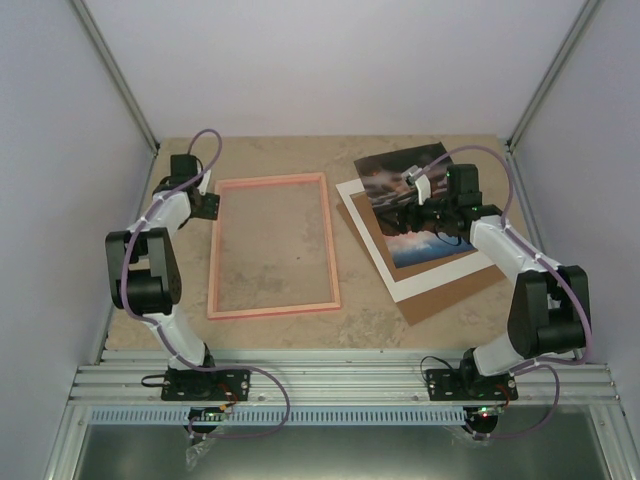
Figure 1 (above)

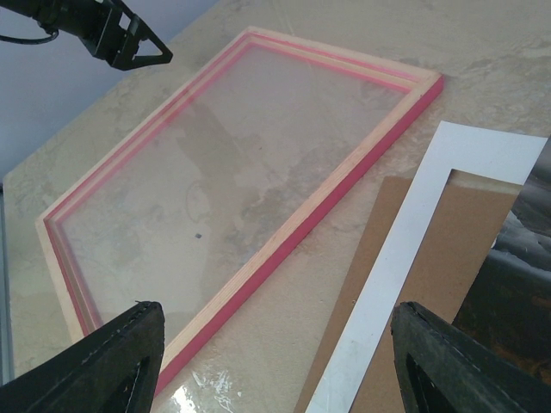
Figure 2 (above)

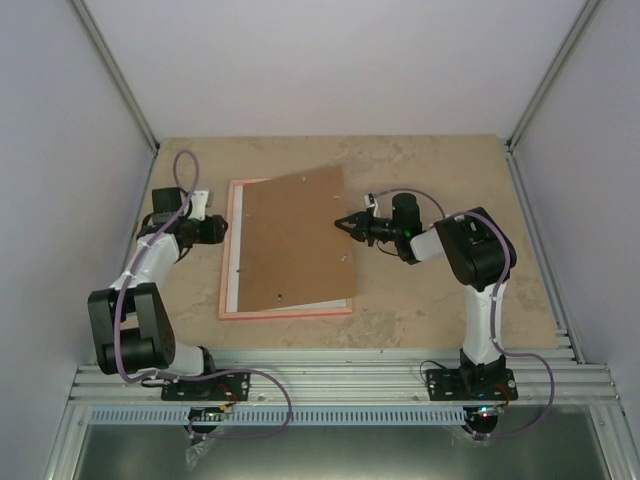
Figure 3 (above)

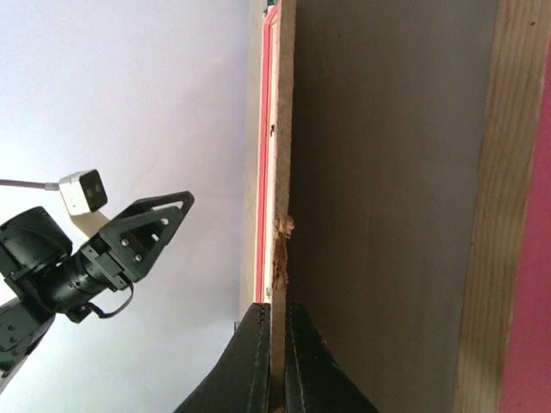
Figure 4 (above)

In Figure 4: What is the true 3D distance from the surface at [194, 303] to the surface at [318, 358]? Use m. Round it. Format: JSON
{"estimate_m": 0.71}
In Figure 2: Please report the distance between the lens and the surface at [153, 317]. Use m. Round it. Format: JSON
{"estimate_m": 0.09}
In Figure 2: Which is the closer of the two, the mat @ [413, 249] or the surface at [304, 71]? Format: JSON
{"estimate": "mat @ [413, 249]"}
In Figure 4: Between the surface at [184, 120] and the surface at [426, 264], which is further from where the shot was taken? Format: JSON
{"estimate": "surface at [184, 120]"}
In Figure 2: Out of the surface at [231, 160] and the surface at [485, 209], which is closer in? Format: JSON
{"estimate": "surface at [485, 209]"}
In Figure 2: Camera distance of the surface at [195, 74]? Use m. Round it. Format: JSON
{"estimate_m": 0.53}
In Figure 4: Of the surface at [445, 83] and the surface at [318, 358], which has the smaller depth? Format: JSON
{"estimate": "surface at [318, 358]"}
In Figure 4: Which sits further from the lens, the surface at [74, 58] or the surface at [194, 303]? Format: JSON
{"estimate": "surface at [194, 303]"}
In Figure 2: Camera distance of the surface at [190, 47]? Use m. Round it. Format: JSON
{"estimate_m": 0.62}
